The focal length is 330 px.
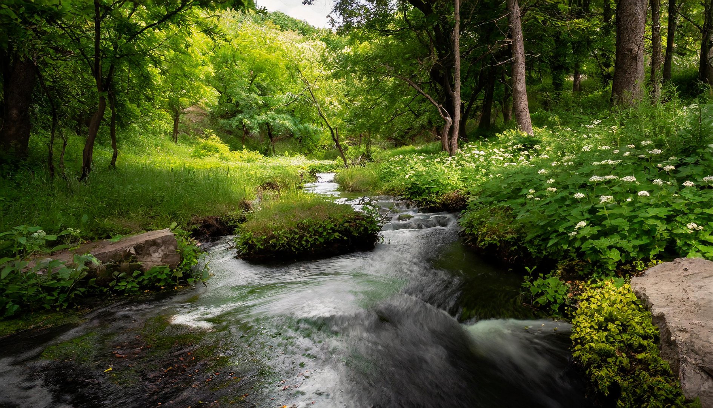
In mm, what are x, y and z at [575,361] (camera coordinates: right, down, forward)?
(1865, 1340, 2836)

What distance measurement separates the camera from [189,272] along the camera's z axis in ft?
14.7

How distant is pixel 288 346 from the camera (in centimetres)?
286

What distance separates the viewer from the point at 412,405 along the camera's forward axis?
2.36 m

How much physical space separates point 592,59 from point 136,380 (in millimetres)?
21695

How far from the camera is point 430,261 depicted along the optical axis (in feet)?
17.6

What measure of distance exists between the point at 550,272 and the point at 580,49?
15.6 metres

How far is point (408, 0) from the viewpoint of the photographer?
13.5m

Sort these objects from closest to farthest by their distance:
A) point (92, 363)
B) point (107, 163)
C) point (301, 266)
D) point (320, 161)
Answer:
point (92, 363) < point (301, 266) < point (107, 163) < point (320, 161)

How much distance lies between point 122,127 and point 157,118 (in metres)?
5.73

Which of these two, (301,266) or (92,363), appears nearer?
(92,363)

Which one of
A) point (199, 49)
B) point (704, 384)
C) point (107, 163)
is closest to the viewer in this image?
point (704, 384)

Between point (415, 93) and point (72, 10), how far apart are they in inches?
572

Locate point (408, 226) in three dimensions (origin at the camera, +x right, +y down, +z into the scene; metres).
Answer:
(1.12, 0.48, 7.13)

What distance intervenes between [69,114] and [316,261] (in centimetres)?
844

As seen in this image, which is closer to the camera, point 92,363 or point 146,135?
point 92,363

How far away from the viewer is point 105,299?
147 inches

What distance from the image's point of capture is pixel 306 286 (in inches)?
169

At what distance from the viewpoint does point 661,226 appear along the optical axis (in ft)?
10.5

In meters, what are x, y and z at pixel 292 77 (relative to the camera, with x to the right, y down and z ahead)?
(-5.64, -11.14, 29.34)

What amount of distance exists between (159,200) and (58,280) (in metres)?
3.12

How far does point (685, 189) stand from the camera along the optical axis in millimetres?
3477

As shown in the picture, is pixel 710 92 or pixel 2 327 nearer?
pixel 2 327
